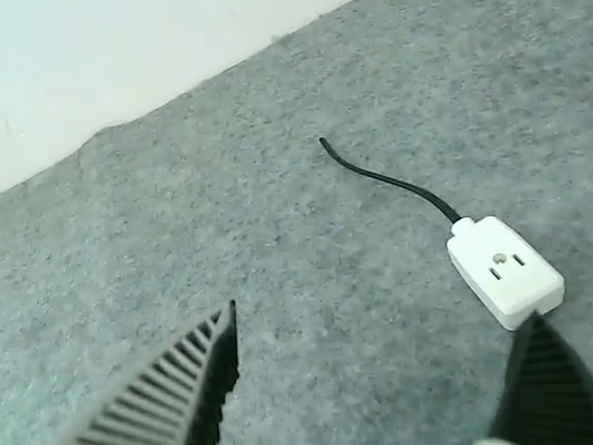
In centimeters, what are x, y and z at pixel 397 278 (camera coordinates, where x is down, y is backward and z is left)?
(3.0, -26.6, -5.4)

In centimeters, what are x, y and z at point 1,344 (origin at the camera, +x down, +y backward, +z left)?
(8.4, -34.1, 20.2)

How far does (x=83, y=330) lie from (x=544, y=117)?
314 mm

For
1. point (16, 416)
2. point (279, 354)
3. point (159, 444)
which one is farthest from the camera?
point (16, 416)

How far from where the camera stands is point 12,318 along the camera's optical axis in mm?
354

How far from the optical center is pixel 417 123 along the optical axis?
334 millimetres

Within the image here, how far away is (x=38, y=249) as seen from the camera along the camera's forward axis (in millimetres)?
394

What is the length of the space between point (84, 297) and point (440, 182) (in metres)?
0.25

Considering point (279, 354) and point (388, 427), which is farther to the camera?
point (279, 354)

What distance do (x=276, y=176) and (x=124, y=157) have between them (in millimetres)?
161

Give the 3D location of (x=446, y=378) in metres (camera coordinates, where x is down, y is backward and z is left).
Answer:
(0.070, -0.227, -0.067)

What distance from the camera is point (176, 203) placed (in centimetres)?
37.1

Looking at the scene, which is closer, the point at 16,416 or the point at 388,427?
the point at 388,427

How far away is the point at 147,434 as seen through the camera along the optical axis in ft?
0.27

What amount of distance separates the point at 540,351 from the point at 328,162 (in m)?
0.25

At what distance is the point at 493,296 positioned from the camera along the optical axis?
0.739 feet

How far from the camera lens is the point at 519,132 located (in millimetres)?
299

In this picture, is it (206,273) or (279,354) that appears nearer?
(279,354)

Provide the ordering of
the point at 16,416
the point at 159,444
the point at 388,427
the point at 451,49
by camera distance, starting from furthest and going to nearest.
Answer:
the point at 451,49 → the point at 16,416 → the point at 388,427 → the point at 159,444

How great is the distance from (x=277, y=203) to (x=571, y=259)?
174 mm

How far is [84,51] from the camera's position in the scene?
43.4cm

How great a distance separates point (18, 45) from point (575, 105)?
418 millimetres

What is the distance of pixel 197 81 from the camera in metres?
0.48
